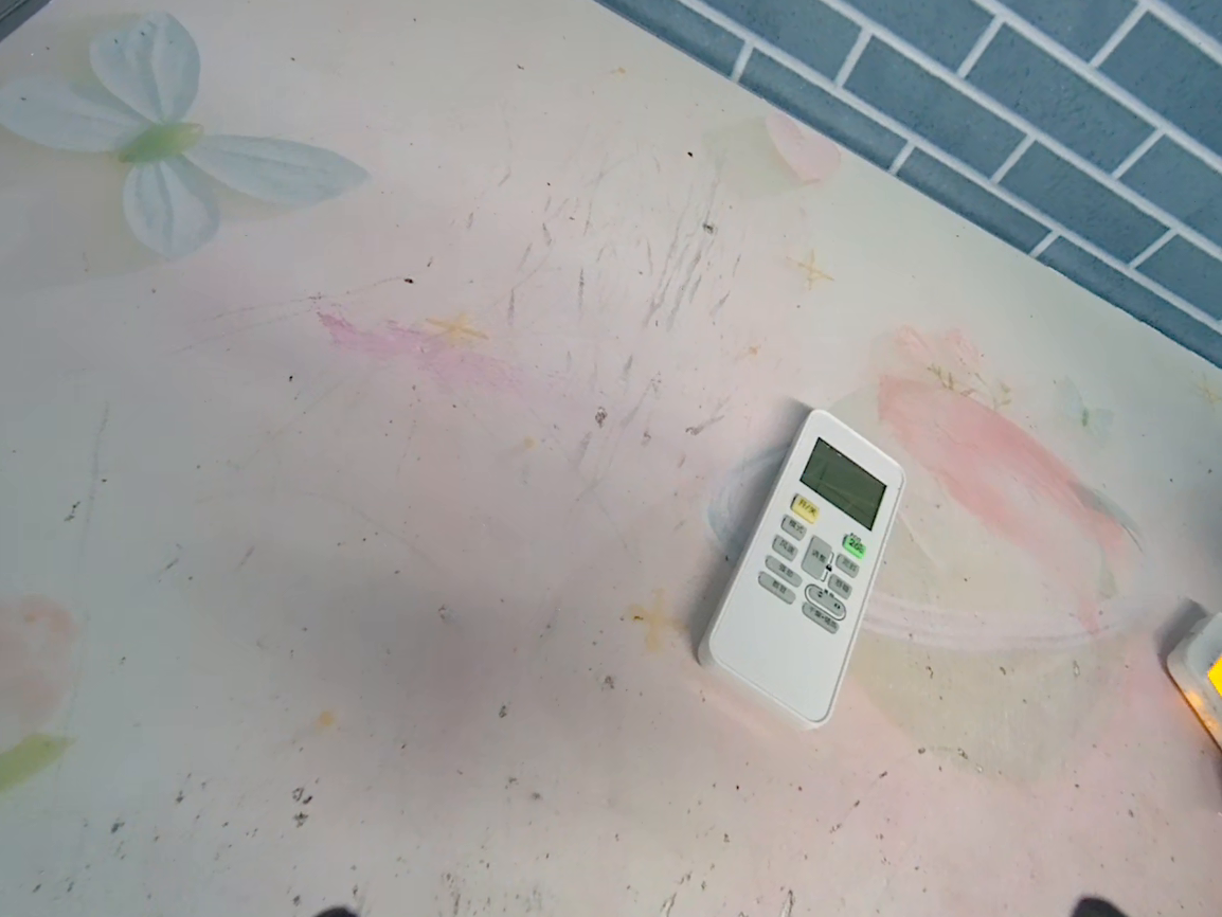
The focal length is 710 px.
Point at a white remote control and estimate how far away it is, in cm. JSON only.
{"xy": [780, 637], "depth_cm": 27.3}
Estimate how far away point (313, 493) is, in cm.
24.3
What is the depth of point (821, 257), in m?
0.403
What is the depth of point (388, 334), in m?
0.278
